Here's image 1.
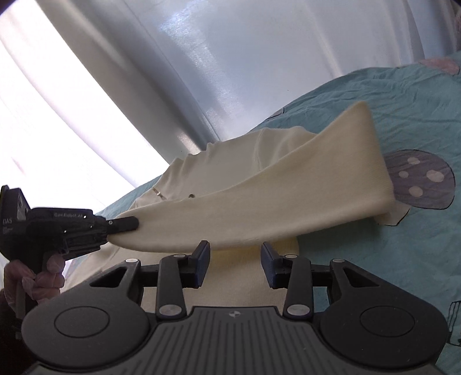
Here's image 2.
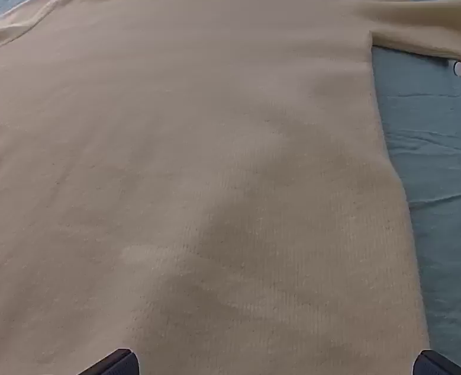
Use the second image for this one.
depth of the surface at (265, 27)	37.3 centimeters
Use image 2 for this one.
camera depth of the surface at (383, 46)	35.3 centimeters
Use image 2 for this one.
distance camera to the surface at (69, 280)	20.9 centimeters
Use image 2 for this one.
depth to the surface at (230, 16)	39.6 centimeters
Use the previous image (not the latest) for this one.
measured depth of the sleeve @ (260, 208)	18.3 centimeters
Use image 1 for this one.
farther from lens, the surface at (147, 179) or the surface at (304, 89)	the surface at (147, 179)
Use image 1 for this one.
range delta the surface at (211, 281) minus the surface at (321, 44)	-16.1 centimeters
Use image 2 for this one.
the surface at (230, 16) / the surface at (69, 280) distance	28.9 centimeters
